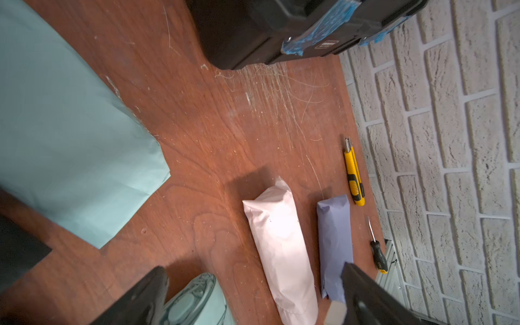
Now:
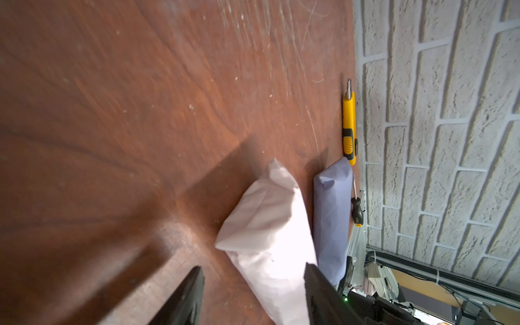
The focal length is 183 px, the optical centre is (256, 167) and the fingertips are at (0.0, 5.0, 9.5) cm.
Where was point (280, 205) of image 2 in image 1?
[278, 195]
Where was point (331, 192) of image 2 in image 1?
[328, 216]
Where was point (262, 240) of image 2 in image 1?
[264, 204]
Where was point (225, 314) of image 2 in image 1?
[244, 274]
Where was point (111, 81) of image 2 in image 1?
[208, 141]
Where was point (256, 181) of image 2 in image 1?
[267, 188]
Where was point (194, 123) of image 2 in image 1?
[235, 158]
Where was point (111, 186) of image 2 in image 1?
[202, 178]
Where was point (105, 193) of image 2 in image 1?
[200, 180]
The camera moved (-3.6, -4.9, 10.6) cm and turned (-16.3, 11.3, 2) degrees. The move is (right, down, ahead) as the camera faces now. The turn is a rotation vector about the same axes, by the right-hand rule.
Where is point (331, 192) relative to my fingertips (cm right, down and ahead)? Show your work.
In image 1: (328, 216)
Lens distortion: small
With the camera's turn undone = (328, 216) rotated by (16.3, -11.3, -2) degrees = (288, 160)
Parallax in x = 288 − 331 = -43 px
Pixels from centre = 288 − 256 = 32 px
Depth = (focal length × move right − pixels from centre × move ahead) ÷ parallax = (183 × (-3.6) − 32 × 10.6) ÷ (-43) = (-658.8 − 339.2) ÷ (-43) = -998 ÷ (-43) = 23.2 cm
Right of the camera ≈ 9.6 cm
Down from the camera ≈ 3.0 cm
Offset = (right, down, depth) − fingertips = (9.6, 3.0, 23.2) − (0.0, 5.0, 9.5) = (9.6, -2.0, 13.7) cm
Between the fingers? no
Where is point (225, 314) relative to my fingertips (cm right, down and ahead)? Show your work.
In image 1: (244, 274)
Lens distortion: small
With the camera's turn undone = (244, 274) rotated by (16.3, -11.3, -2) degrees = (213, 215)
Parallax in y = 215 − 314 = -99 px
Pixels from centre = 215 − 167 = 48 px
Depth = (focal length × move down − pixels from centre × move ahead) ÷ parallax = (183 × (-4.9) − 48 × 10.6) ÷ (-99) = (-896.7 − 508.8) ÷ (-99) = -1405.5 ÷ (-99) = 14.2 cm
Right of the camera ≈ -2.4 cm
Down from the camera ≈ 10.7 cm
Offset = (right, down, depth) − fingertips = (-2.4, 10.7, 14.2) − (0.0, 5.0, 9.5) = (-2.4, 5.7, 4.7) cm
Between the fingers? no
